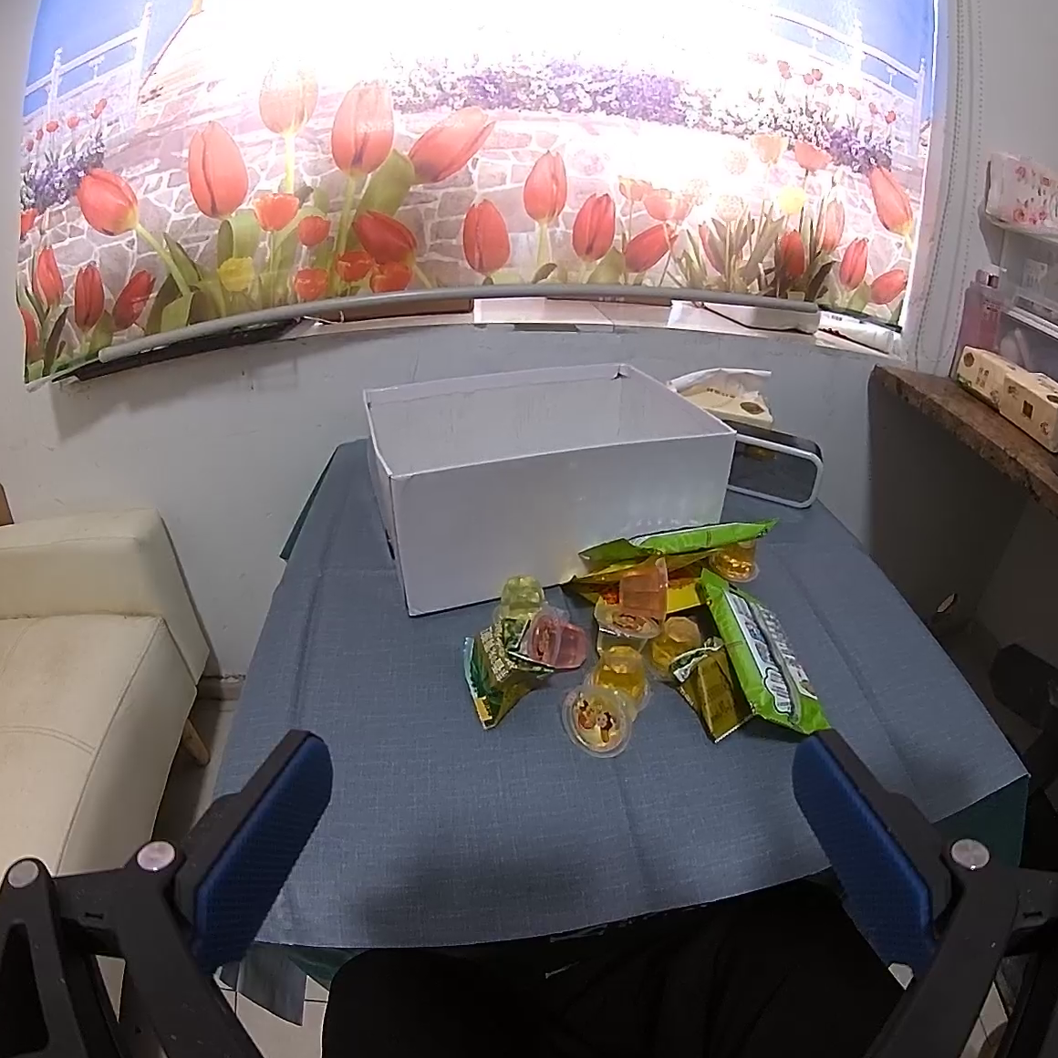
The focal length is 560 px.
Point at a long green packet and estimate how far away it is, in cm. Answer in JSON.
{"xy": [695, 539], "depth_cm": 41.0}
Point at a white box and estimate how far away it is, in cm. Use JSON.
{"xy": [503, 473], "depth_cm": 38.2}
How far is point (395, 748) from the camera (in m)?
0.328
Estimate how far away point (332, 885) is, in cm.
25.0
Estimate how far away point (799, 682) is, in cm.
35.7
